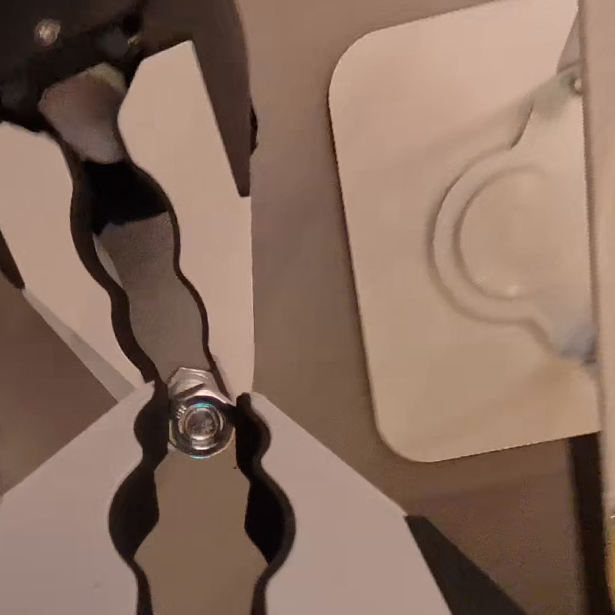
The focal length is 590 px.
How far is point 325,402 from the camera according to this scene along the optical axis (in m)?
0.348

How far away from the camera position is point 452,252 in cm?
35.4

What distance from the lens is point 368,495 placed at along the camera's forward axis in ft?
0.321

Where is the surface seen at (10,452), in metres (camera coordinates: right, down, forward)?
(-0.177, 0.085, 0.321)

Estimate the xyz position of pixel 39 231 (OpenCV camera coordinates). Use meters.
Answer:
(-0.076, -0.020, 0.166)

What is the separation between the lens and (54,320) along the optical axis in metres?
0.168

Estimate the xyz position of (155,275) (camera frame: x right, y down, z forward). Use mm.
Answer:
(-88, -15, 340)

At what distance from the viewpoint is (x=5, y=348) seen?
12.80 inches

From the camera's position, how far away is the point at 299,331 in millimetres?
349

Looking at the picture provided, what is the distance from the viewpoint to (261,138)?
0.353 meters

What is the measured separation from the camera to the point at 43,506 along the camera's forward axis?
85 mm

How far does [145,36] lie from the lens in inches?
6.72
